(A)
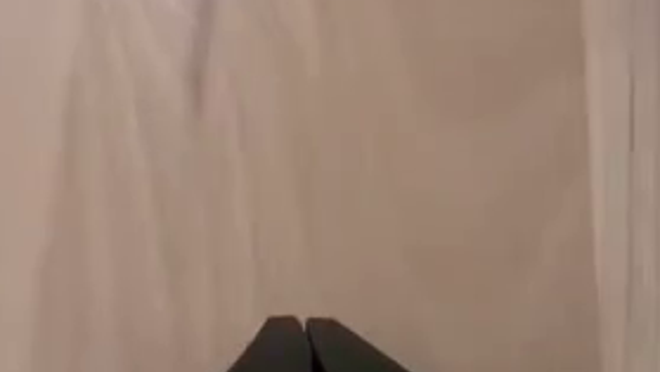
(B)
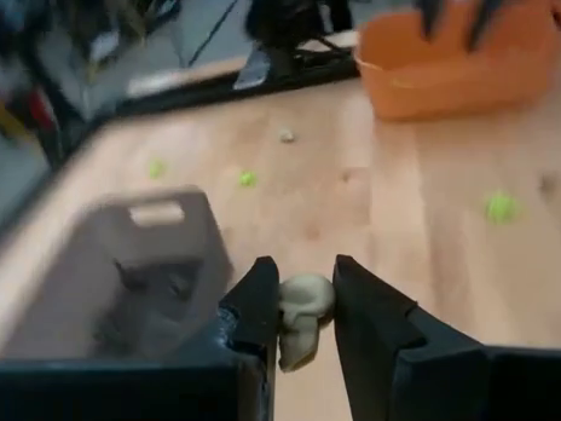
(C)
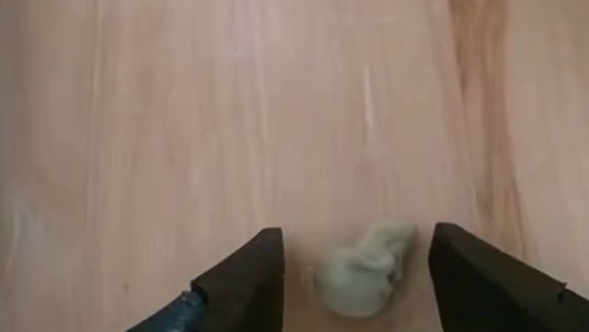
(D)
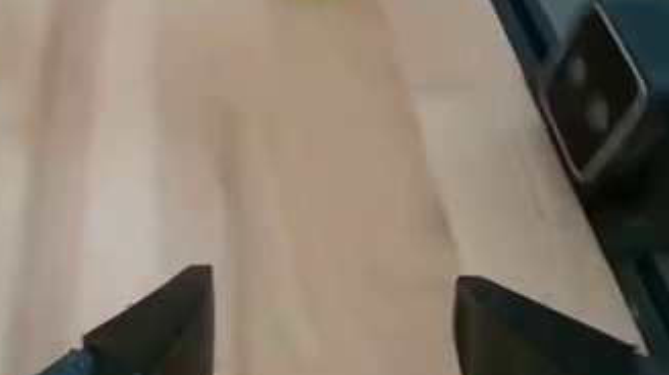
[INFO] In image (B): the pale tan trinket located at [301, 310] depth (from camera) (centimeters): 9.0
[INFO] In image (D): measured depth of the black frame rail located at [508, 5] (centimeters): 28.3
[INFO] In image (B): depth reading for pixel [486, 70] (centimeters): 40.7
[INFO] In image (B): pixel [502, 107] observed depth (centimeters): 43.7
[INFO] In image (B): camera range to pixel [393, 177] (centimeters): 40.4
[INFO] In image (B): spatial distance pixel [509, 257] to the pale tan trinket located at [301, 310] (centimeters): 27.3
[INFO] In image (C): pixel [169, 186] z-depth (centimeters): 11.2
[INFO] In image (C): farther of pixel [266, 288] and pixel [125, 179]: pixel [125, 179]
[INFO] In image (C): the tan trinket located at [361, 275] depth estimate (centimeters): 9.8
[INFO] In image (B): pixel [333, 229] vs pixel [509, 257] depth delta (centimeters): 7.0
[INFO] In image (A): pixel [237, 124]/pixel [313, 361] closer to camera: pixel [313, 361]
